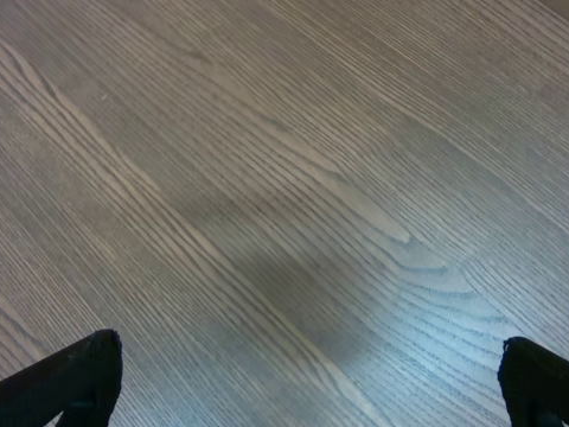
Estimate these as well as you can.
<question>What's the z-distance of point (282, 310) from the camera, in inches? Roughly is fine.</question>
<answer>13in</answer>
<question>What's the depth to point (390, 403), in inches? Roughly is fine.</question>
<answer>12in</answer>
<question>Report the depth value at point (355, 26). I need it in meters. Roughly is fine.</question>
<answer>0.36m</answer>
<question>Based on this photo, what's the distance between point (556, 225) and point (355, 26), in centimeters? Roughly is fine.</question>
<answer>26cm</answer>
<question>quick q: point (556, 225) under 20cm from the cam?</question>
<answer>No</answer>
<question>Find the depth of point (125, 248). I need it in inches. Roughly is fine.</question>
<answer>14in</answer>
